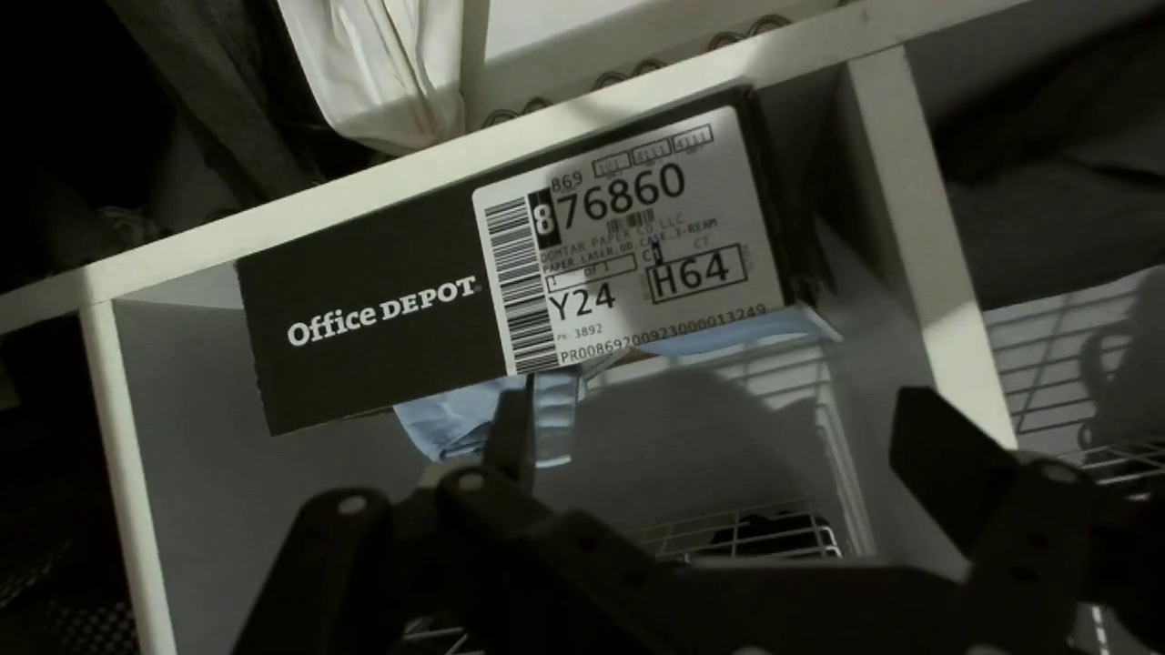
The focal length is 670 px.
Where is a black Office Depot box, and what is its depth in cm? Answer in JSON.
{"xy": [616, 244], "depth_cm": 23.7}
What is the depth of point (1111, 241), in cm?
32.5
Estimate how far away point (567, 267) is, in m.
0.241
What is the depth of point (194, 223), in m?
0.618
